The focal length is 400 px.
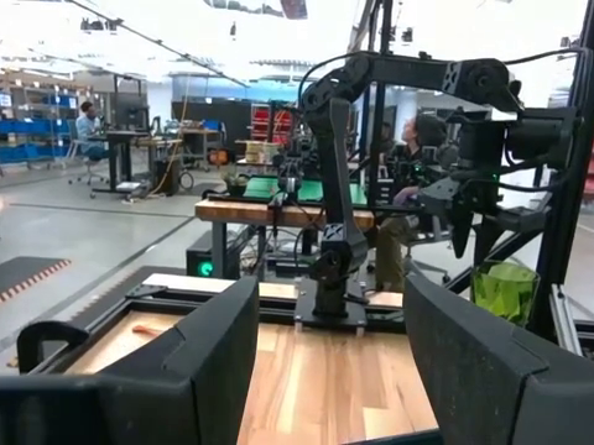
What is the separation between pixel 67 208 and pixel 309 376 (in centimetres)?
521.2

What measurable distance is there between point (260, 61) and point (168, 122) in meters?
1.545

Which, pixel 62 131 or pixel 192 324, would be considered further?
pixel 62 131

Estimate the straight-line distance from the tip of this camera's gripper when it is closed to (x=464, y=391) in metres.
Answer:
0.042

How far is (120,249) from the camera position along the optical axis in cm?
361.7

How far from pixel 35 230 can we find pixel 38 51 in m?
2.735

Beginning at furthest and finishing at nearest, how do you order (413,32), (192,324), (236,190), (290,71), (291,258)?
(290,71) → (413,32) → (291,258) → (236,190) → (192,324)

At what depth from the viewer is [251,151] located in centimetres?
229.0

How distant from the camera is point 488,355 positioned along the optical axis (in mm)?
67

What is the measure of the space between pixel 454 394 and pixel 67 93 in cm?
655.8

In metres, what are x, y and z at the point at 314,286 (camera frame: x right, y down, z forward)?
(0.037, 0.131, 0.825)

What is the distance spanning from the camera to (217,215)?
68.75 inches

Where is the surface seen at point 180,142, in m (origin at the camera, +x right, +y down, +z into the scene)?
(-1.627, -1.110, 5.589)

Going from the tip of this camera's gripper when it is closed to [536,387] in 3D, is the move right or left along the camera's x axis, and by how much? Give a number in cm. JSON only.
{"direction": "right", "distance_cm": 2.3}

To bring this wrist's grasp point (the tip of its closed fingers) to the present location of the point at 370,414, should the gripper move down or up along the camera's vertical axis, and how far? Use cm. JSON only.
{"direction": "down", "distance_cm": 22.0}

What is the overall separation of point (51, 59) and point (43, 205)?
2.041m

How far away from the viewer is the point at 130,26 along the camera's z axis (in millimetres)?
5182

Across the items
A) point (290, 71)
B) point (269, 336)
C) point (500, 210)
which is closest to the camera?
point (500, 210)

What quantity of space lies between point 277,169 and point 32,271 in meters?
2.237

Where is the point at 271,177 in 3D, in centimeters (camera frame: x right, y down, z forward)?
(-13.2, -23.4, 208.7)

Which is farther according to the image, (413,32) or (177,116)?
(177,116)

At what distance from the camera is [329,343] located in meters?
0.661

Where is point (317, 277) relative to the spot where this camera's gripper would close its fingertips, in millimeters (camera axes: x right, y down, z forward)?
(25, 76, 587)

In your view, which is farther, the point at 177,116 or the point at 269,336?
the point at 177,116

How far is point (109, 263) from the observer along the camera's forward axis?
3267 millimetres

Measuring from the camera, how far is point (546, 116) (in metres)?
0.495

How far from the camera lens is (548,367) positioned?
6.0 cm
